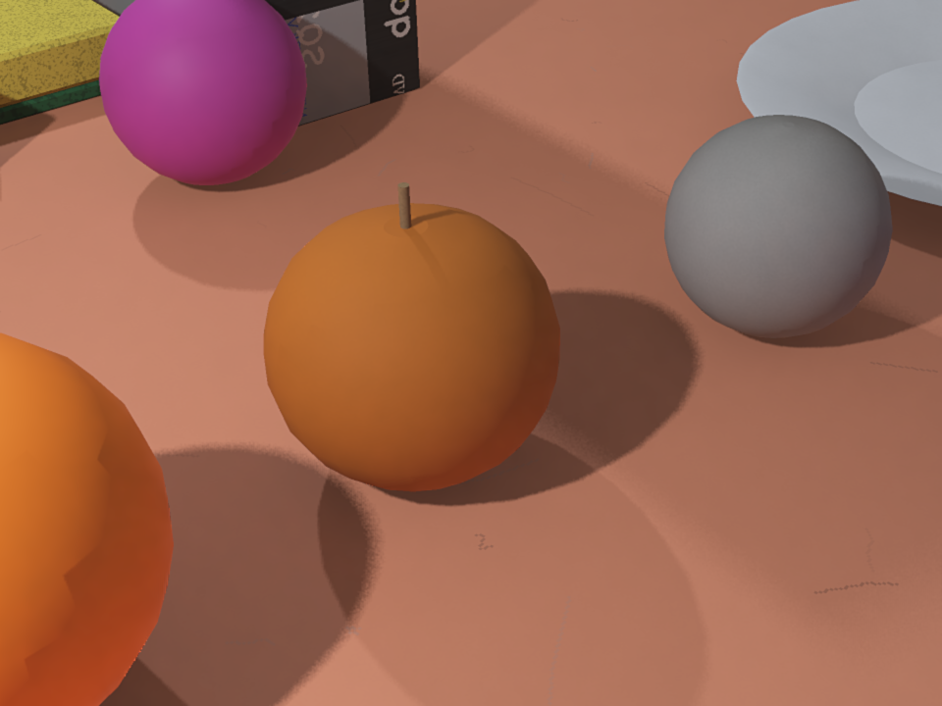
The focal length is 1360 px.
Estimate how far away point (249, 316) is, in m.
0.390
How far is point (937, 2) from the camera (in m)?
0.547
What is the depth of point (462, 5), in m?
0.596
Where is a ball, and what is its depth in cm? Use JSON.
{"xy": [203, 86], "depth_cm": 41.4}
